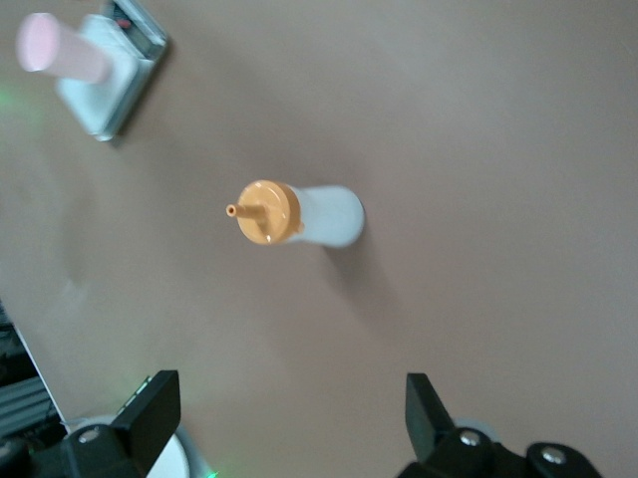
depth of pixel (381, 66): 43 centimeters
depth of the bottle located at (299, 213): 32 centimeters
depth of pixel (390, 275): 43 centimeters
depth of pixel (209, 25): 54 centimeters
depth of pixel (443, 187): 40 centimeters
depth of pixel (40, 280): 75 centimeters
